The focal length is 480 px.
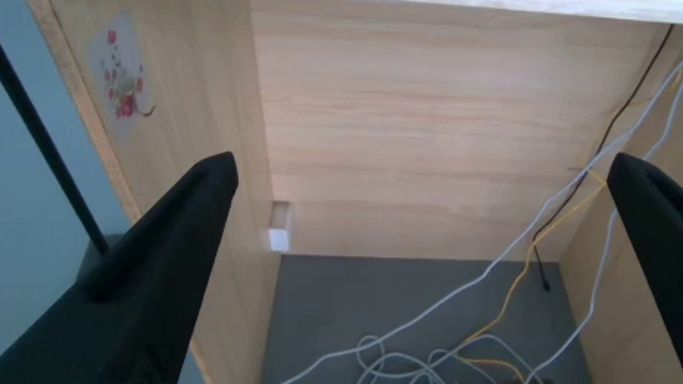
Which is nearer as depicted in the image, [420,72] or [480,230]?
[420,72]

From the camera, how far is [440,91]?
846 mm

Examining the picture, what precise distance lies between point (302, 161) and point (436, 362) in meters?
0.52

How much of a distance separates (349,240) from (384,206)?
145mm

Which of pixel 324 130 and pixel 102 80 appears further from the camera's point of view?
pixel 324 130

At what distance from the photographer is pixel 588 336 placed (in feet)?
3.41

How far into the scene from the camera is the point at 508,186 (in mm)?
1013

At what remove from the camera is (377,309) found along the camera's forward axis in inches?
43.67

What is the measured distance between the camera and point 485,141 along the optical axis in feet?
3.04

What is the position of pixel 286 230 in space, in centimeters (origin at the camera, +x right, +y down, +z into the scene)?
(-11.3, 8.2, 102.4)

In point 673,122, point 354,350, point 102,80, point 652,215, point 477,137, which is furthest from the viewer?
point 354,350

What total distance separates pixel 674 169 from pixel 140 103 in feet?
2.67

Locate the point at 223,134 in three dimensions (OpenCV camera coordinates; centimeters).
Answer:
(-15.4, -7.5, 65.4)

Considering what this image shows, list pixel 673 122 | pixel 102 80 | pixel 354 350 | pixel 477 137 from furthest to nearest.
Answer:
pixel 354 350 > pixel 477 137 > pixel 673 122 > pixel 102 80

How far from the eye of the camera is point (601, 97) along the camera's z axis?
2.752 ft

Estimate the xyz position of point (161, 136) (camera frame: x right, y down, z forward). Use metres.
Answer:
(-0.167, -0.052, 0.470)

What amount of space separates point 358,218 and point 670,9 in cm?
87.0

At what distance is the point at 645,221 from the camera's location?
0.11 metres

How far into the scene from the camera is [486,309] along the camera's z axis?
111.0 centimetres

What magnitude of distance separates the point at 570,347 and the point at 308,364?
1.943ft

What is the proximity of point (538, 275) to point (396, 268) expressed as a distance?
35.4 cm

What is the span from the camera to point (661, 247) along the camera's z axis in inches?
4.02

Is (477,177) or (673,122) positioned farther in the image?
(477,177)
